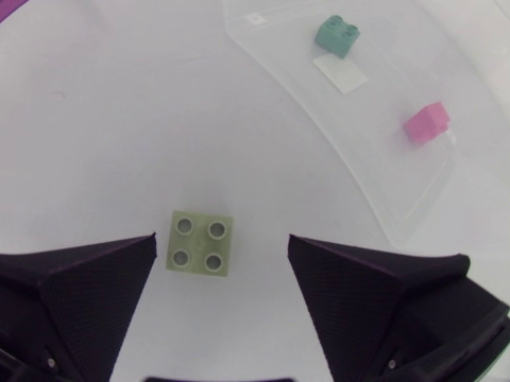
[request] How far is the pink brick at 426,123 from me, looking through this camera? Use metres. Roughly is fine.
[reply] It's roughly 0.13 m from the lens.
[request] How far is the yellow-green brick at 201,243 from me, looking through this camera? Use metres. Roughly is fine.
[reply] It's roughly 0.11 m from the lens.
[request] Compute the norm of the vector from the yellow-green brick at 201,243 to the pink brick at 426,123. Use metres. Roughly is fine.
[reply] 0.18 m or so.
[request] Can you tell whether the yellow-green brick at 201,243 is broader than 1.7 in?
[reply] Nope.
